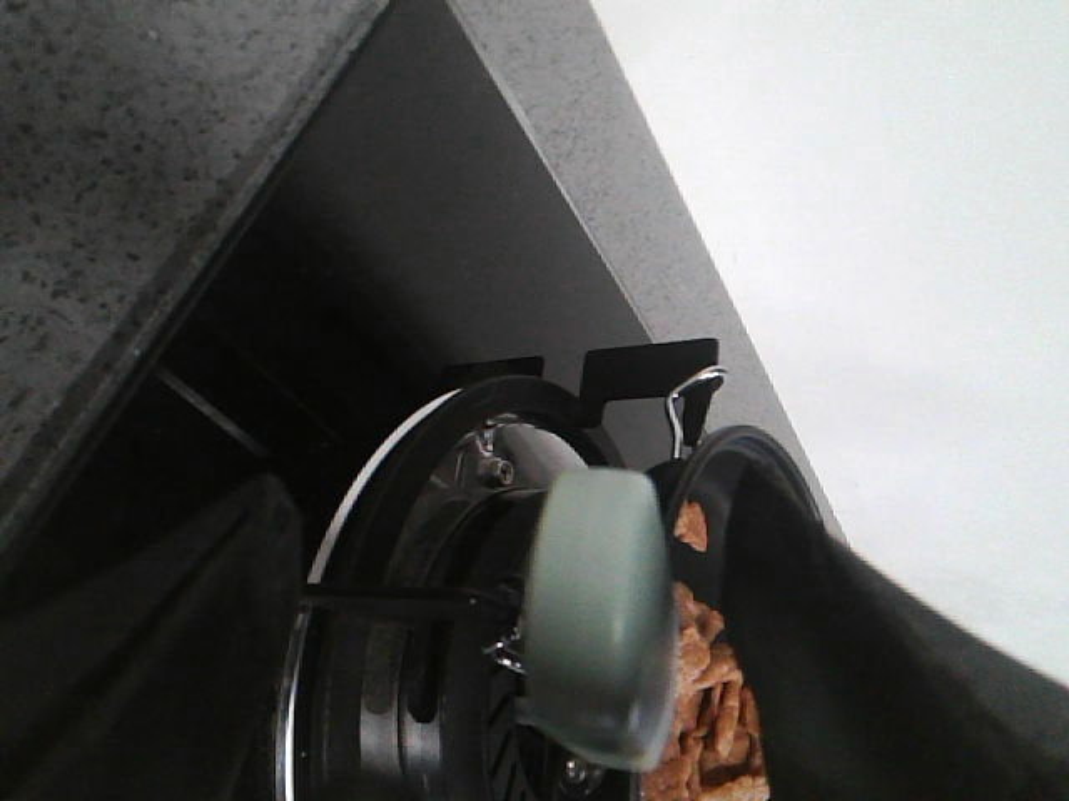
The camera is 16.3 cm above the work surface.
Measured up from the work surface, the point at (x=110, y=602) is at 8.5 cm.
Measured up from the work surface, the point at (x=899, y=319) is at 8.9 cm.
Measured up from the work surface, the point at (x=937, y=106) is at 13.0 cm.
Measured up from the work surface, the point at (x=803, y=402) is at 1.6 cm.
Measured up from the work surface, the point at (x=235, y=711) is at 8.2 cm.
